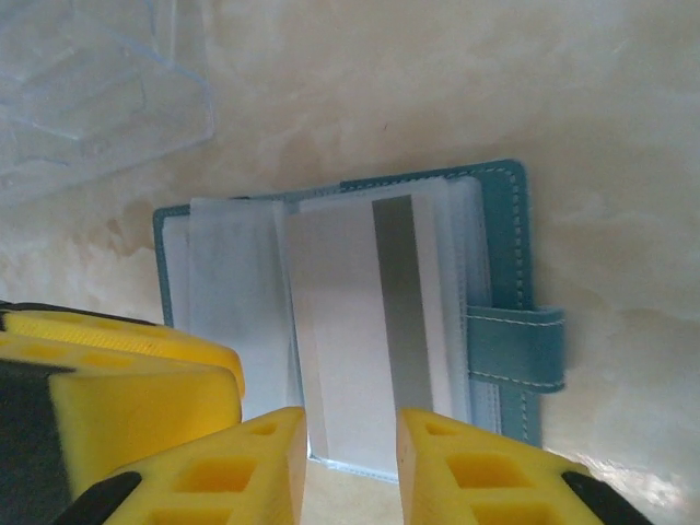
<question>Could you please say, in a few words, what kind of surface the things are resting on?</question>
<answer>A beige, marble-patterned surface</answer>
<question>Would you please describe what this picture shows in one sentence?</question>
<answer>Yellow gripper fingers are seen in front of an open teal card holder with clear sleeves and a pale card with a dark stripe, with a clear plastic item in the upper left corner.</answer>
<question>From the camera, how far is the silver-grey credit card at column 356, row 329? Answer in meters.</question>
<answer>0.139</answer>
<question>What's the length of the vector from the silver-grey credit card at column 356, row 329 to the surface at column 312, row 154? Answer in meters.</question>
<answer>0.066</answer>
<question>I need to know which of the surface at column 312, row 154 and the surface at column 242, row 468 is farther from the camera.</question>
<answer>surface at column 312, row 154</answer>
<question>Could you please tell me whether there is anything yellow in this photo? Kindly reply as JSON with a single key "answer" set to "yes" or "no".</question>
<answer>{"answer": "yes"}</answer>
